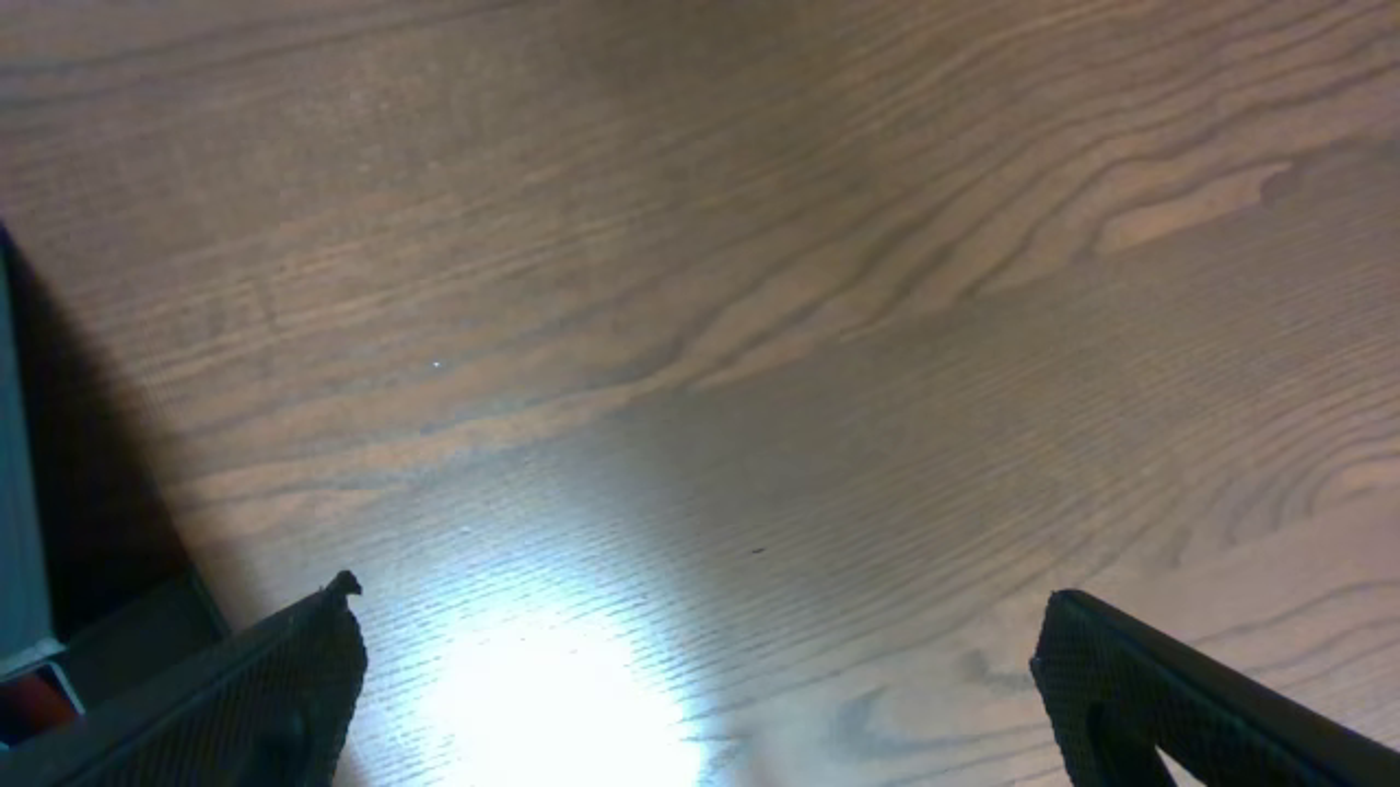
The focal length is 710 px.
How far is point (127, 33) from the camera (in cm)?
29.7
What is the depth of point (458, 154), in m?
0.320
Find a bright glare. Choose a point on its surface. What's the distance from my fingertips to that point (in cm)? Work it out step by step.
Where the fingertips would meet: at (692, 651), depth ≈ 9.5 cm
Bright glare: at (547, 711), depth ≈ 34.9 cm
Forward = object depth − fingertip depth = 34.9 − 9.5 = 25.4 cm
Right of the fingertips ≈ -7.2 cm
Down from the fingertips ≈ 12.4 cm
Total distance = √(forward² + right² + down²) = √(25.4² + (-7.2)² + 12.4²) = 29.2 cm
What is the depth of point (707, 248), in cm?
34.0
